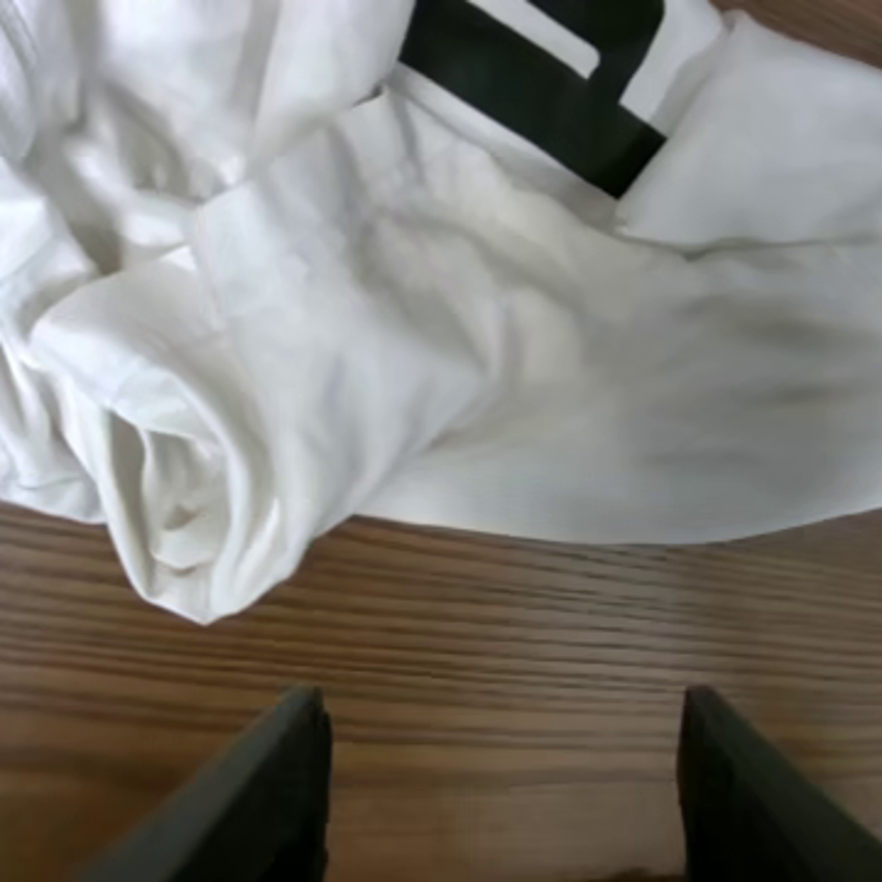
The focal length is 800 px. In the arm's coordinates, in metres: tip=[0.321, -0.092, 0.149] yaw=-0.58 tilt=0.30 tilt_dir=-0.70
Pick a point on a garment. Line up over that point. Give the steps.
Garment: at (665, 295)
Spot straight below the gripper: (375, 378)
Error right in the picture ≈ 0.090 m
Error up in the picture ≈ 0.003 m
Picture right, in the arm's axes = (cos(yaw), sin(yaw)) = (cos(-0.58), sin(-0.58)) = (0.836, -0.548)
Picture up, in the arm's axes = (-sin(yaw), cos(yaw)) = (0.548, 0.836)
Move = error right × picture right + error up × picture up = 0.090 × (0.836, -0.548) + 0.003 × (0.548, 0.836) = (0.077, -0.047) m
Target = tip + move = (0.321, -0.092) + (0.077, -0.047) = (0.398, -0.139) m
Length of the move = √(0.077² + (-0.047)²) = 0.090 m
Lined up to begin with (within 0.02 m)? 0.090 ≥ 0.02, so no
